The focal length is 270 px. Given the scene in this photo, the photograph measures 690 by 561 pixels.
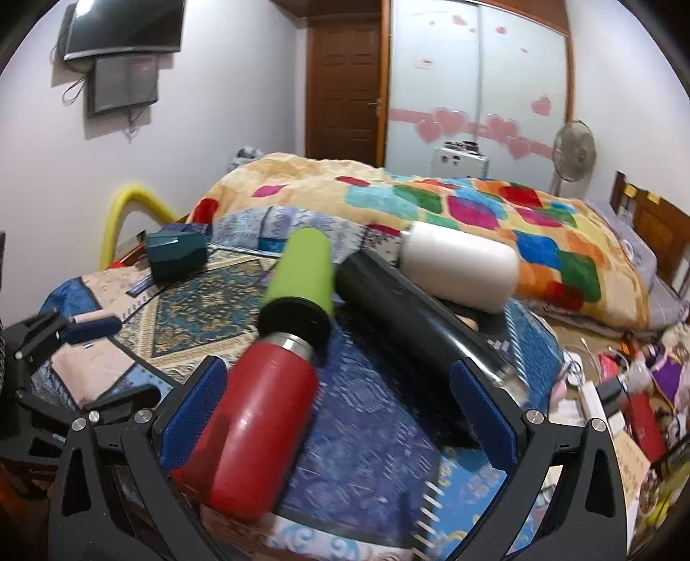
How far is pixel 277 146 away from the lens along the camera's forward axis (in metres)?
2.25

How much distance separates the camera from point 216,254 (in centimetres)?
40.2

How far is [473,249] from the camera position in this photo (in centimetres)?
25.7

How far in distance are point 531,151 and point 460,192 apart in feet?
4.92

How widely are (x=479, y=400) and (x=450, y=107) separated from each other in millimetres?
2153

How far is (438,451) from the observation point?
0.16 meters

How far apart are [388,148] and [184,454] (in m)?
2.20

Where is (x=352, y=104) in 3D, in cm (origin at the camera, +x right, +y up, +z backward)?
(15.3, 181.6, -222.7)

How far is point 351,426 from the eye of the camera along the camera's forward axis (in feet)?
0.58

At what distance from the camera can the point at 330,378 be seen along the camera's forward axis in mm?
213

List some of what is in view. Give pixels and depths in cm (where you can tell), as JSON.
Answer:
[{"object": "fan", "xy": [573, 151]}, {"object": "white cup", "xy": [462, 271], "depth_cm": 25.8}, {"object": "dark green cup", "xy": [175, 256], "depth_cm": 30.8}, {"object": "colourful quilt", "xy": [453, 207], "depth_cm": 67.4}, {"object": "red bottle", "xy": [259, 423], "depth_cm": 12.1}, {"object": "long black flask", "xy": [414, 319], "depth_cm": 19.4}]

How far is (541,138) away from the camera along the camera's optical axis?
1362mm

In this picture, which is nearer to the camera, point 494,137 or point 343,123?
point 494,137

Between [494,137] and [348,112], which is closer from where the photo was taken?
[494,137]

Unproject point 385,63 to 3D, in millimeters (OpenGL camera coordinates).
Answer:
(354, 1652, -1448)

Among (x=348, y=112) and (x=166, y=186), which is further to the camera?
(x=348, y=112)

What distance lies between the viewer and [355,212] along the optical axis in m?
0.57

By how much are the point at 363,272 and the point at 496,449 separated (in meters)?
0.20
